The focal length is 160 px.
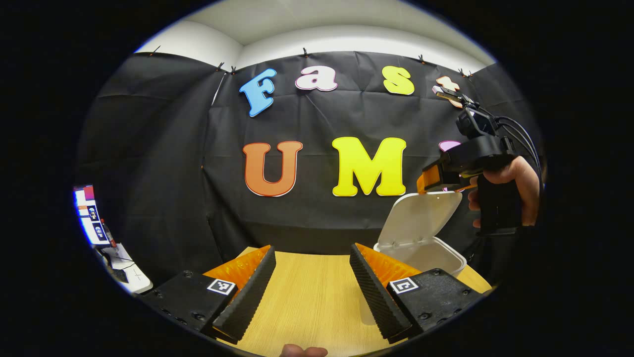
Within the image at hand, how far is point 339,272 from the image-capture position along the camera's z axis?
558 mm

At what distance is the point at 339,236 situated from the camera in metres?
0.681

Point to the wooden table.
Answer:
(307,313)

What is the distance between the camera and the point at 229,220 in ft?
2.398

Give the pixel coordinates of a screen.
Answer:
(91,215)

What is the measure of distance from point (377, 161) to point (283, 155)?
413 millimetres

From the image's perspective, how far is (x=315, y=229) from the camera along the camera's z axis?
0.688 m

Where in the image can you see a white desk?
(132, 280)

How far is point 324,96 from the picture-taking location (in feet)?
2.137

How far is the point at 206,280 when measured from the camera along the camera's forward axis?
2.30 inches

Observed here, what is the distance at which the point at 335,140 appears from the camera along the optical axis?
649mm

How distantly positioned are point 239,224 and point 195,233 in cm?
26.5

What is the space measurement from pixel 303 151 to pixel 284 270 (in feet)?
1.954

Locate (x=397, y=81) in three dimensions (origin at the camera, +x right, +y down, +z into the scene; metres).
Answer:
(0.426, -0.589, 0.582)

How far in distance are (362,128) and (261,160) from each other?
0.486 m

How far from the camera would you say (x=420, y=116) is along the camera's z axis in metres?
0.589

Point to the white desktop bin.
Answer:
[442,254]

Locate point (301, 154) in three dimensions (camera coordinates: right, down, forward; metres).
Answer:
(-0.062, -0.134, 0.680)
